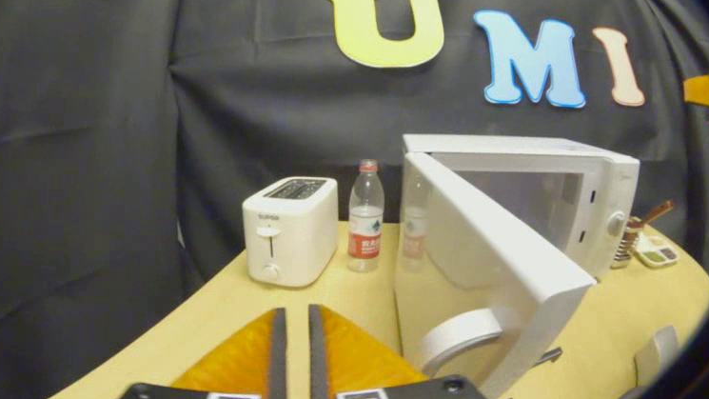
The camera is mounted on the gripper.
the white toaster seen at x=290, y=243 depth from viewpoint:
48.0 cm
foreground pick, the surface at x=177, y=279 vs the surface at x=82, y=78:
the surface at x=82, y=78
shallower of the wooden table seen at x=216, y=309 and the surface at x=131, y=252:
the wooden table seen at x=216, y=309
